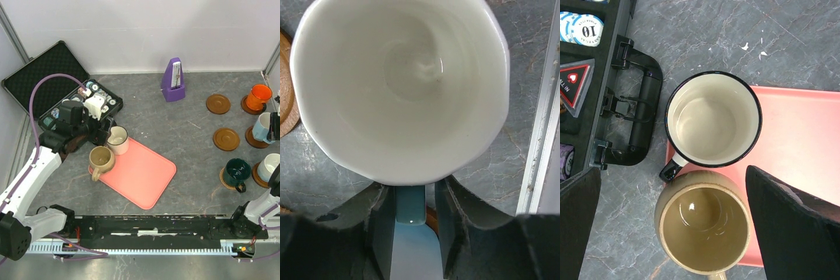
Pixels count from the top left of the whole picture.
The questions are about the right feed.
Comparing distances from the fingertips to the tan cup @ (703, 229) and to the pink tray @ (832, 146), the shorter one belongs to the tan cup.
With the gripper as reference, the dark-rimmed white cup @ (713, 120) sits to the right.
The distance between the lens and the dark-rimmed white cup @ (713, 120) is 31 cm.
